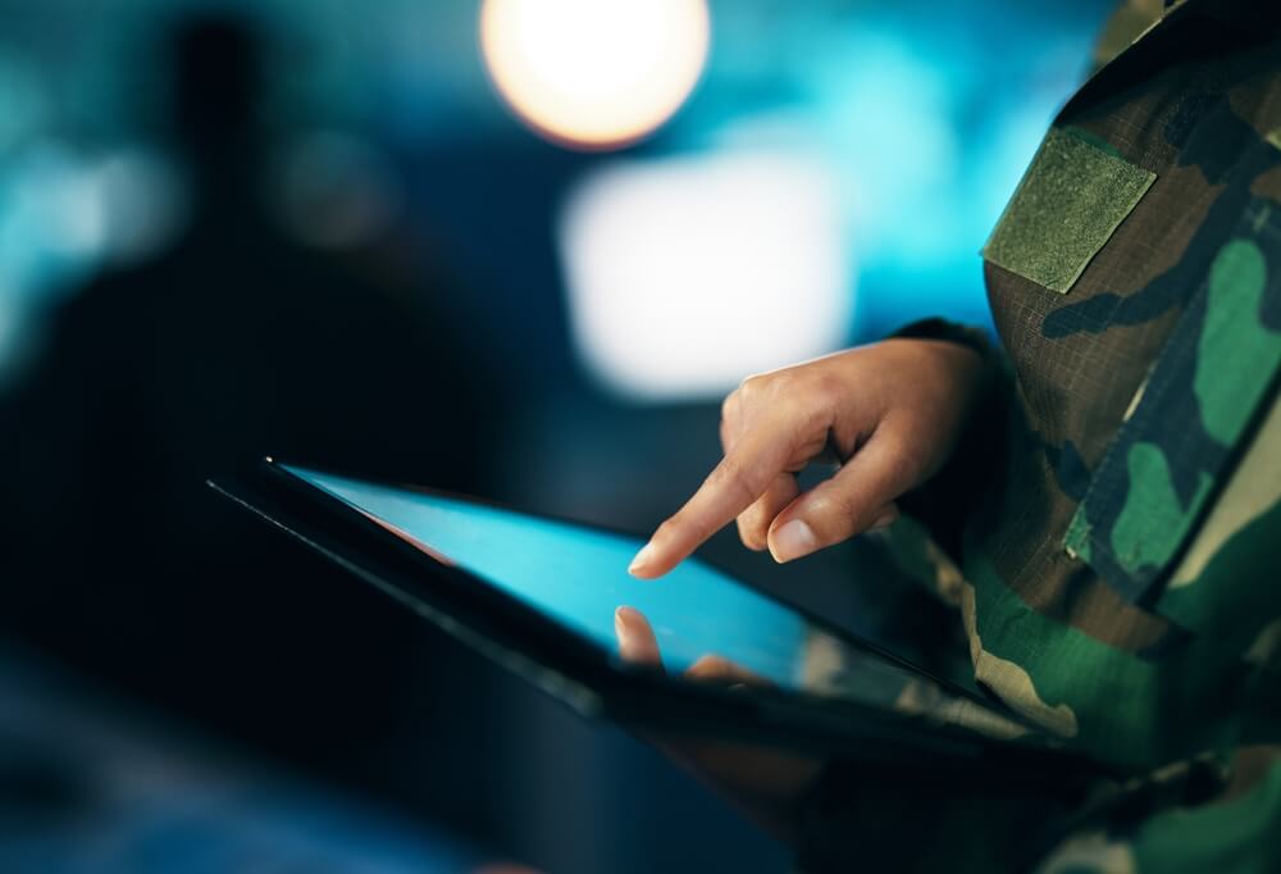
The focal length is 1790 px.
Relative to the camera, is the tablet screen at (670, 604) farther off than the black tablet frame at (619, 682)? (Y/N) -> Y.
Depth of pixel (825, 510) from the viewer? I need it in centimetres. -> I'd say 52.2 centimetres.
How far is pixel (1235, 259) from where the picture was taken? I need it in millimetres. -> Its depth is about 457 millimetres.
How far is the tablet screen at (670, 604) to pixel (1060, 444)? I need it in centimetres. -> About 12.7 centimetres.
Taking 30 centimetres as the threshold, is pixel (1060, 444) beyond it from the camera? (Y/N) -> Y.
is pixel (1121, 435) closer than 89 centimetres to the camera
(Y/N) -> Y.
